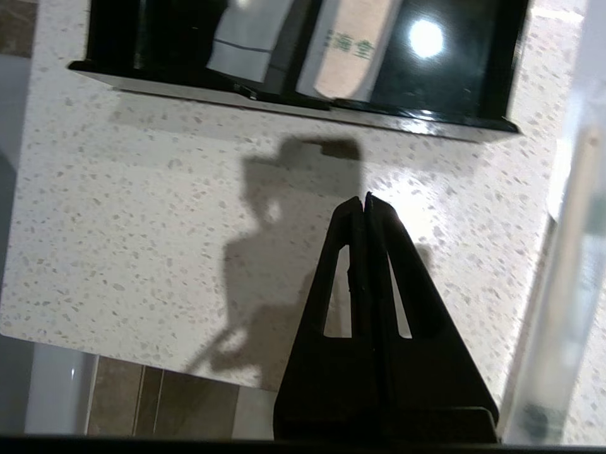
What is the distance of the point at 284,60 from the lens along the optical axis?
0.724 feet

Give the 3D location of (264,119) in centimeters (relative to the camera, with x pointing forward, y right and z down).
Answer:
(24.3, -2.2, -6.3)

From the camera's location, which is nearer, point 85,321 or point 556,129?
point 556,129

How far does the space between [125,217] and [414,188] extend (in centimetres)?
17.4

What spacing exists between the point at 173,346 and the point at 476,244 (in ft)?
0.631

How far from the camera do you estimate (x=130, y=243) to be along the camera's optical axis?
25.7 cm

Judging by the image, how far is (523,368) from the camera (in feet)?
0.749

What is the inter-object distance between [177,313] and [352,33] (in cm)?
19.2

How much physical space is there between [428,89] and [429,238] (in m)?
0.084

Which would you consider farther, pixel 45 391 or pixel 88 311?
pixel 45 391

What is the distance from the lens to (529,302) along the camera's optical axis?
0.226m

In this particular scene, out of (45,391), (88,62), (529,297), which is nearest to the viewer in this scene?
(88,62)

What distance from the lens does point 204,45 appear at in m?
0.239

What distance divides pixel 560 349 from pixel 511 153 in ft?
0.382

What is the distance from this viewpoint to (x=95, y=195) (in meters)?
0.259

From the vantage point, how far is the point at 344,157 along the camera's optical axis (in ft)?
0.779

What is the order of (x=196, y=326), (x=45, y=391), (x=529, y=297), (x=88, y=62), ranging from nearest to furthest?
(x=88, y=62) → (x=529, y=297) → (x=196, y=326) → (x=45, y=391)

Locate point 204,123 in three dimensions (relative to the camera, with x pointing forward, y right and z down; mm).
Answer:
(247, -58, -61)

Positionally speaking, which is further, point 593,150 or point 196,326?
point 196,326

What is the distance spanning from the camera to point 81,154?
0.259 m

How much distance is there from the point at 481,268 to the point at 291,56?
0.159 m

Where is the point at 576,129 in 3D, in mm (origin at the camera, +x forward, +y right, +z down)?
(218, 152, -55)

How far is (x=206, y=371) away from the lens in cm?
25.6
